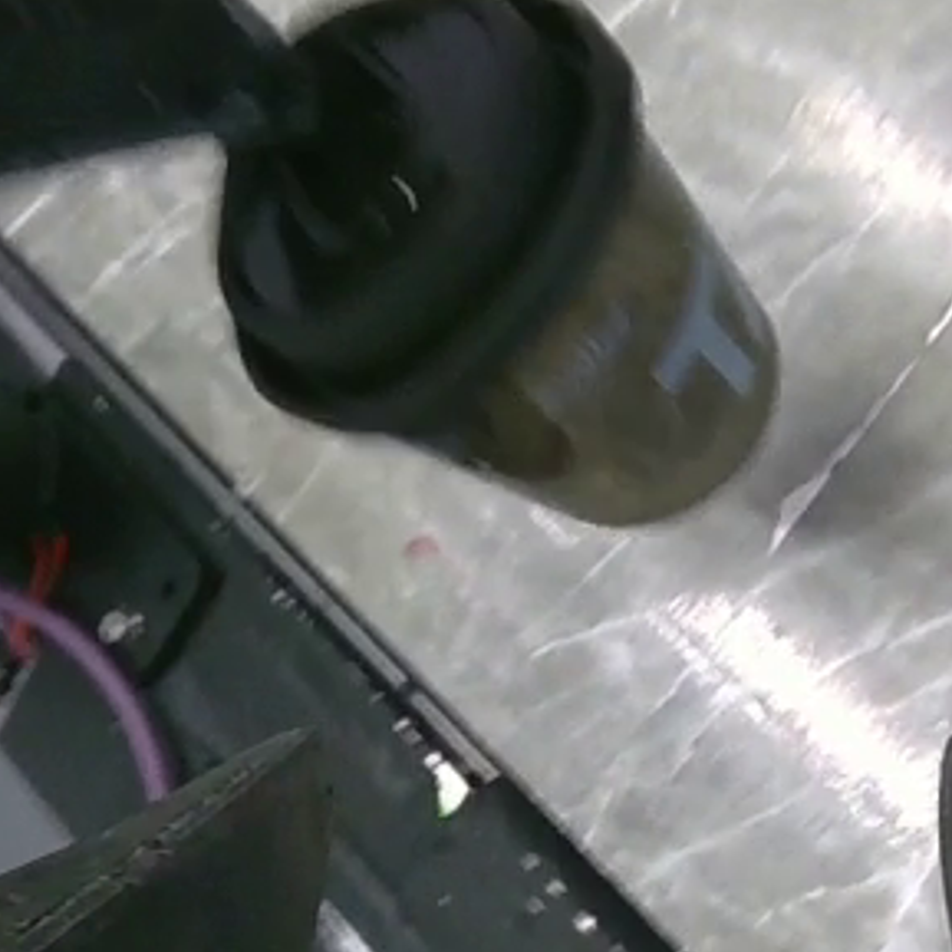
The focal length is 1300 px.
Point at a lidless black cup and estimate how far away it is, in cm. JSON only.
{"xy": [469, 271], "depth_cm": 20.5}
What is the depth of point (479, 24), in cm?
21.3
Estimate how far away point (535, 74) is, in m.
0.210
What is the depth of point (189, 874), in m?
0.109
